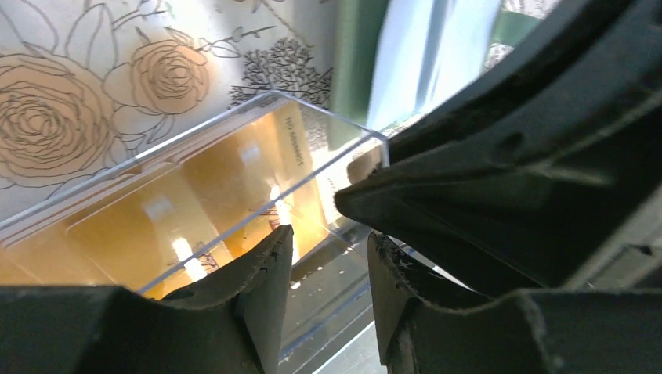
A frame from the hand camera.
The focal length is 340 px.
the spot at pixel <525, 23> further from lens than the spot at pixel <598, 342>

Yes.

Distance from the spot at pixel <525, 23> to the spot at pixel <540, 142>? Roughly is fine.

0.23 m.

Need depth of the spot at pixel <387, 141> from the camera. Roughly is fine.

0.13 m.

